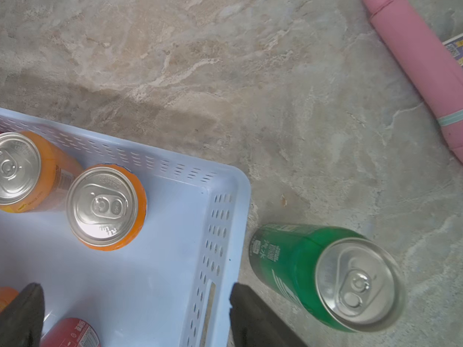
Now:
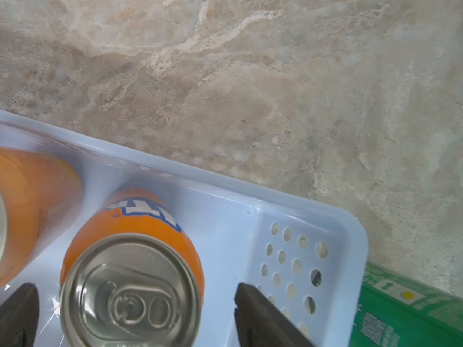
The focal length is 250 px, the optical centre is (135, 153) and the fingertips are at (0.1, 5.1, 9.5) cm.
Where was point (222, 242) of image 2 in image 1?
[184, 214]
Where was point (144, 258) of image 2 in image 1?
[109, 180]
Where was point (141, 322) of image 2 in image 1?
[106, 213]
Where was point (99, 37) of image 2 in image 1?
[99, 80]
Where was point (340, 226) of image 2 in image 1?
[234, 177]
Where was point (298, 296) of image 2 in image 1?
[219, 230]
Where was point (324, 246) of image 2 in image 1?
[230, 195]
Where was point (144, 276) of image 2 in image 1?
[109, 190]
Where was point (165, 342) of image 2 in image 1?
[119, 223]
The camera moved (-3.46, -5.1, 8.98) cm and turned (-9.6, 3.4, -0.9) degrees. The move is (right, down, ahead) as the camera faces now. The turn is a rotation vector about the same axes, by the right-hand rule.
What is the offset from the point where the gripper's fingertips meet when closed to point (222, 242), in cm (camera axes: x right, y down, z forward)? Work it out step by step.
In image 1: (184, 214)
Lens distortion: small
Without the rotation = (184, 214) rotated by (9.6, -3.4, 0.9) degrees = (167, 171)
Shift in y = 171 - 242 = -71 px
Pixels from centre = 171 - 153 = 18 px
Depth = (focal length * move down - pixels from centre * move ahead) / shift = (250 * (-5.1) - 18 * 8.98) / (-71) = (-1275 - 161.64) / (-71) = -1436.64 / (-71) = 20.2 cm
Right of the camera: about 7.1 cm
Down from the camera: about 6.8 cm
Offset = (right, down, depth) - fingertips = (7.1, 6.8, 20.2) - (0.1, 5.1, 9.5) = (7.0, 1.7, 10.7) cm
Would closing now pinch that exact spot? no
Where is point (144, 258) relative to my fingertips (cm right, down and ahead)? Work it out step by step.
In image 1: (109, 180)
Lens distortion: small
Without the rotation = (109, 180) rotated by (9.6, -3.4, 0.9) degrees = (94, 137)
Shift in y = 137 - 258 = -121 px
Pixels from centre = 137 - 153 = -16 px
Depth = (focal length * move down - pixels from centre * move ahead) / shift = (250 * (-5.1) - (-16) * 8.98) / (-121) = (-1275 - (-143.68)) / (-121) = -1131.32 / (-121) = 9.3 cm
Right of the camera: about 0.3 cm
Down from the camera: about 3.7 cm
Offset = (right, down, depth) - fingertips = (0.3, 3.7, 9.3) - (0.1, 5.1, 9.5) = (0.2, -1.4, -0.2) cm
Would closing now pinch that exact spot? maybe
